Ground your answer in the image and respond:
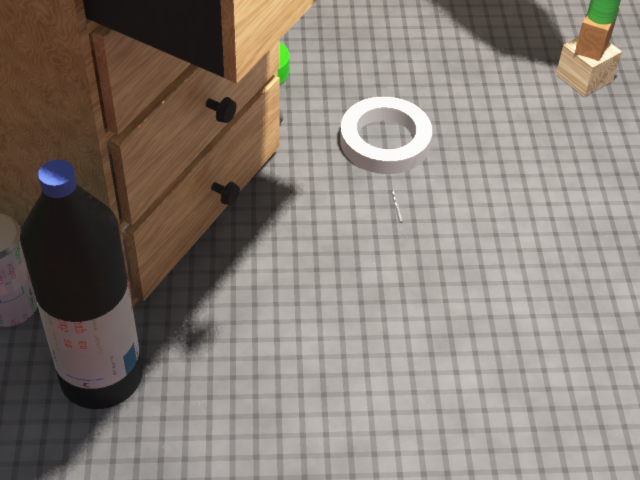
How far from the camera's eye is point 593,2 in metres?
1.401

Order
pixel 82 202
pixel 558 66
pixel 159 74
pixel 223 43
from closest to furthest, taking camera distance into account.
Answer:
1. pixel 223 43
2. pixel 82 202
3. pixel 159 74
4. pixel 558 66

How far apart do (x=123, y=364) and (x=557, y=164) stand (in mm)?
613

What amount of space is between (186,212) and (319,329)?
7.72 inches

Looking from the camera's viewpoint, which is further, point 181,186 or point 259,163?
point 259,163

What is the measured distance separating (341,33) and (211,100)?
43.9cm

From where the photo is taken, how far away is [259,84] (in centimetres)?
126.3

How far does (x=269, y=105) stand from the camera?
1.313 m

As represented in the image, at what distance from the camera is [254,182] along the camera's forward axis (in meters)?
1.368

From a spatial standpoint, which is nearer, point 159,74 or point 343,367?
point 159,74

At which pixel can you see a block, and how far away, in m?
(593, 38), 1.427 m

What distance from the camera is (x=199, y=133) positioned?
1.181 meters

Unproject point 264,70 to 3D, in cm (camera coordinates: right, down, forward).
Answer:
(-6.3, -19.2, 126.0)

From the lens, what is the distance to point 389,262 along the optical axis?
1293 mm

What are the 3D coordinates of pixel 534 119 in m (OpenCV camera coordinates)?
(0.280, -0.157, 1.454)

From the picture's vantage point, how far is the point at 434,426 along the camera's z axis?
1.154m

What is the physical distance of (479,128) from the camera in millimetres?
1440

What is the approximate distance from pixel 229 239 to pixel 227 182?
0.221 feet
